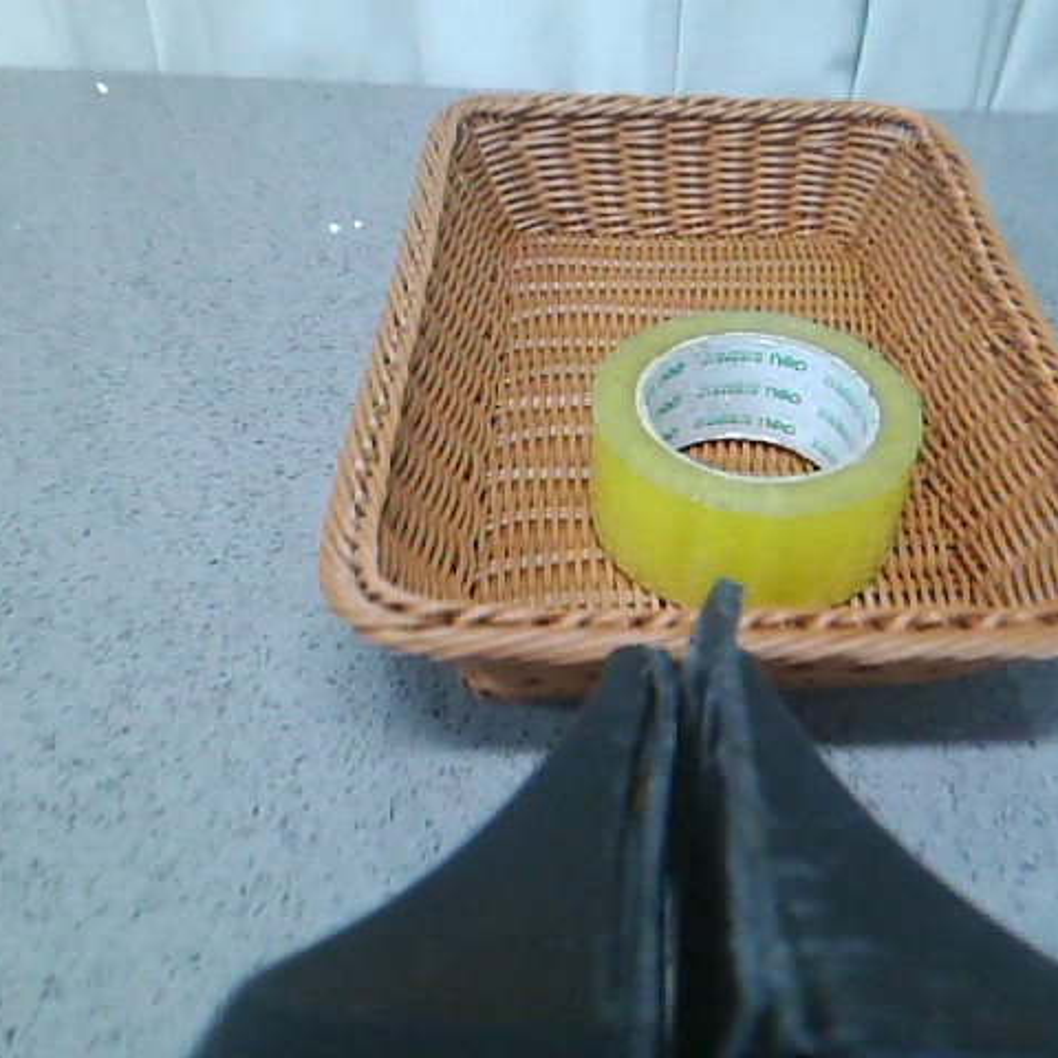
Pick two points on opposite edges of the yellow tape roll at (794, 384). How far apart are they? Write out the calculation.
Physical size ≈ 10.2 cm
Edge pixels: (594, 459), (913, 459)
Size in pixels = 913 - 594 = 319 px
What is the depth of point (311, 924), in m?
0.28
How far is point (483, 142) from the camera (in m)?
0.51
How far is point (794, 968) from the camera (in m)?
0.06
